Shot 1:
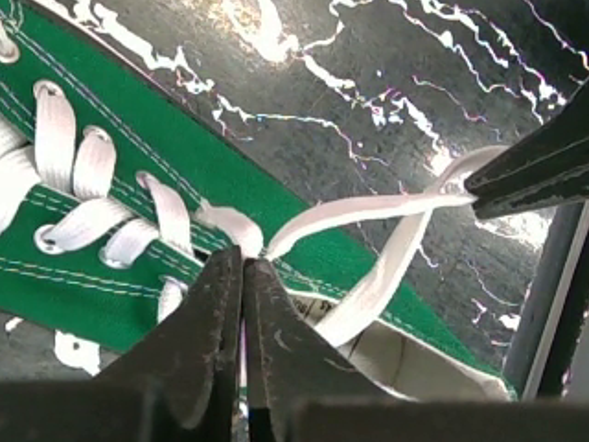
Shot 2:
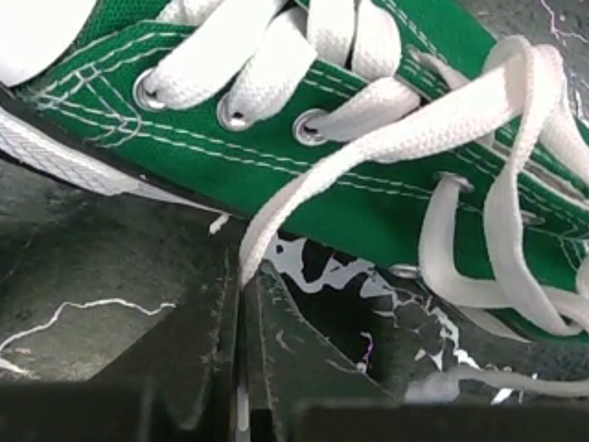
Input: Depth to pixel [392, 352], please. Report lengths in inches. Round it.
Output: About 9 inches from the camera.
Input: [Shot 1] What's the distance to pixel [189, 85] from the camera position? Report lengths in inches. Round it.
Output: 10 inches from the camera.
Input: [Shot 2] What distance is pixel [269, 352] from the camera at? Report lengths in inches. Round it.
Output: Pixel [269, 352] sits about 4 inches away.
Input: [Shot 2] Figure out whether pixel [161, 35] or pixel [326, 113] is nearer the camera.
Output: Pixel [161, 35] is the nearer one.
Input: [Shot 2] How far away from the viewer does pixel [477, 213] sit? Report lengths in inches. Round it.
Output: The camera is 7 inches from pixel [477, 213].
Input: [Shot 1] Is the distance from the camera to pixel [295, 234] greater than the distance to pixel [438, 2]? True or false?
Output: false
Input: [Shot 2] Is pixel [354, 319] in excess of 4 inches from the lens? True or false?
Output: true
